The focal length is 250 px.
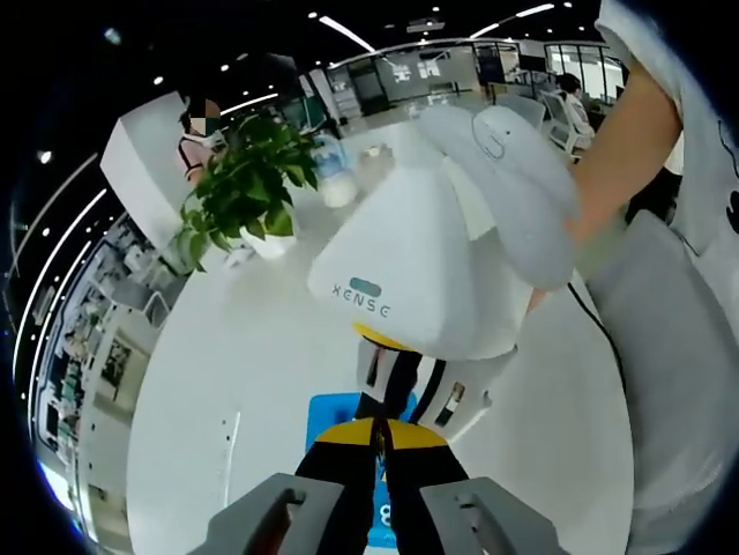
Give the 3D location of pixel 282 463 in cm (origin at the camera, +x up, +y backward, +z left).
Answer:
(-23.1, -26.3, 14.0)

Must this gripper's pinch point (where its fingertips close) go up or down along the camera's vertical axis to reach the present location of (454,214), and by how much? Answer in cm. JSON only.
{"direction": "up", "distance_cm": 8.0}

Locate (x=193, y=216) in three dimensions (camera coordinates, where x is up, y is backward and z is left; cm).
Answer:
(17.5, -39.0, 40.9)

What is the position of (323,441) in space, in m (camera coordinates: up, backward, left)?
(-0.053, -0.077, 0.022)

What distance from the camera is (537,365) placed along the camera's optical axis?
0.823 ft

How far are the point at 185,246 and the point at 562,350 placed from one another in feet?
2.329

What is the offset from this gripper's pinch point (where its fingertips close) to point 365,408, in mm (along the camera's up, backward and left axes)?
(-16, -36, 15)

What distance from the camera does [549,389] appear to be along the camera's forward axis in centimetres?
22.9

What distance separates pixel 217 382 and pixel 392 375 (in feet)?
1.423

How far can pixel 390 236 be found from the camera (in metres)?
0.062

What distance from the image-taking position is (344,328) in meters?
0.377

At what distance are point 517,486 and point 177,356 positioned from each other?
772mm

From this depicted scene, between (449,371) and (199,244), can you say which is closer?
(449,371)

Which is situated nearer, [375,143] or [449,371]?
[449,371]

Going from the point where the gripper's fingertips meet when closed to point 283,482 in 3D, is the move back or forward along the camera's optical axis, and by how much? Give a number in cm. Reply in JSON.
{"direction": "back", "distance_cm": 6.8}

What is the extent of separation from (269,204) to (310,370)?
33.6cm

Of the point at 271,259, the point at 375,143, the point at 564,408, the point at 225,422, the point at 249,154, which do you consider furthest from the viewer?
the point at 375,143

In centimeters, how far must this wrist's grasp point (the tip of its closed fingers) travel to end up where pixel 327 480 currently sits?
6.4

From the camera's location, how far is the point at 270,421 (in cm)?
30.9

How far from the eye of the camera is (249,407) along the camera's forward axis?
1.092 ft

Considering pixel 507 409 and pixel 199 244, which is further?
pixel 199 244

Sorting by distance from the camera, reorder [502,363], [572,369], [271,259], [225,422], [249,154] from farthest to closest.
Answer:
[271,259], [249,154], [225,422], [572,369], [502,363]

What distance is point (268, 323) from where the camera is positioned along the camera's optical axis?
1.440 feet

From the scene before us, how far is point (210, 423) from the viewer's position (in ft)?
1.079

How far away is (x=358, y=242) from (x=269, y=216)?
471 mm

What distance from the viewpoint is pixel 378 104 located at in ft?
12.567

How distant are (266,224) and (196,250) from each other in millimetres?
164
